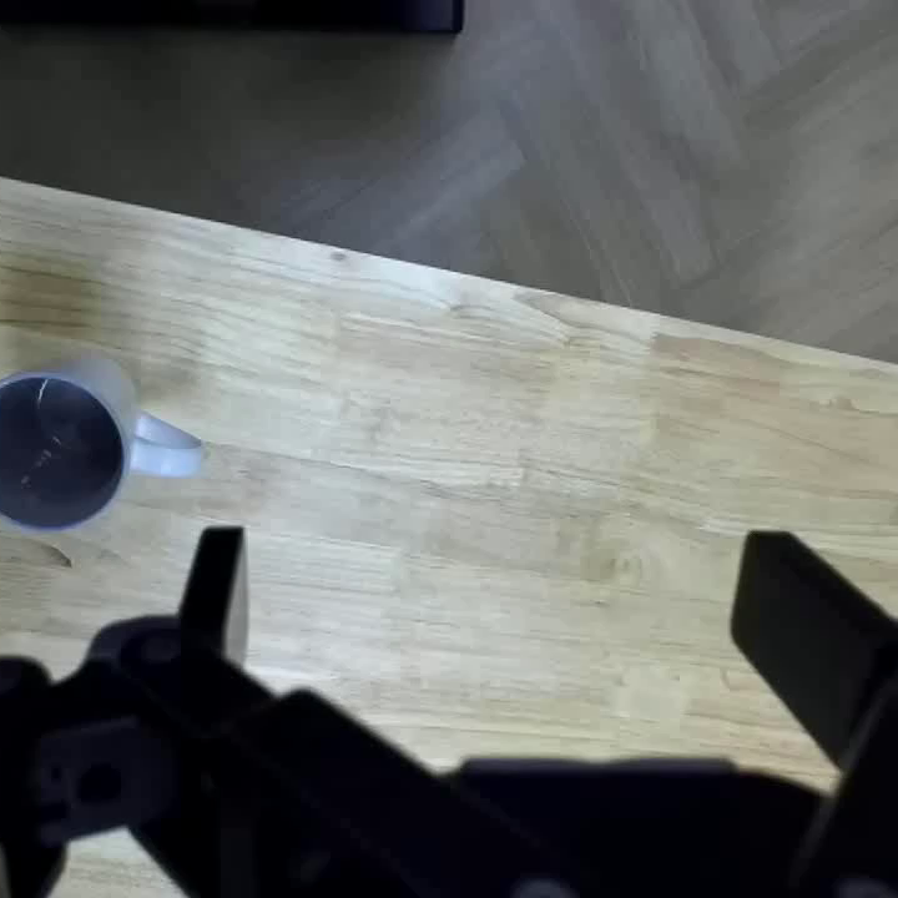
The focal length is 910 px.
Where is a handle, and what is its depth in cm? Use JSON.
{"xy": [167, 450], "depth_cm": 49.3}
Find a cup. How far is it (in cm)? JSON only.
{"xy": [56, 434], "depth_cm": 57.9}
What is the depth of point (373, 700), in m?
0.659
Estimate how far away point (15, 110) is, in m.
1.179
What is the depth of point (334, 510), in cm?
61.8
